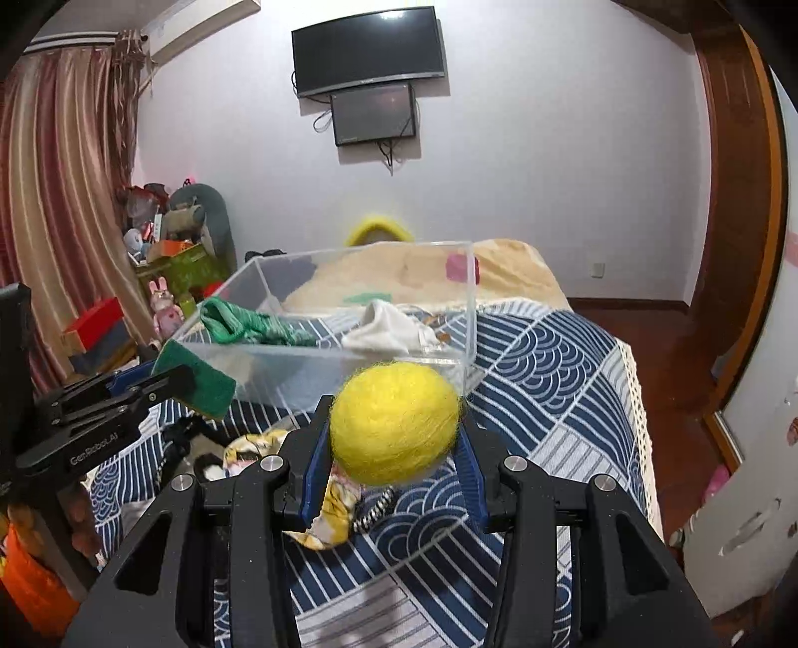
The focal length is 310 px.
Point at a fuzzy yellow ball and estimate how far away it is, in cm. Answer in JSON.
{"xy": [394, 414], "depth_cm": 9.3}
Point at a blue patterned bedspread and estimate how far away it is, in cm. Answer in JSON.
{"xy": [411, 583], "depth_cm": 13.3}
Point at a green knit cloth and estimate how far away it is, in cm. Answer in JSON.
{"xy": [228, 322], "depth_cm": 21.7}
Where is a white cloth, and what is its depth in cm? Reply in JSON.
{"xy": [386, 329], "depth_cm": 19.1}
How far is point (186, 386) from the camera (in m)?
0.175
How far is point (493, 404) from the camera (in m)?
0.213
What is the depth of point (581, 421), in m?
0.181
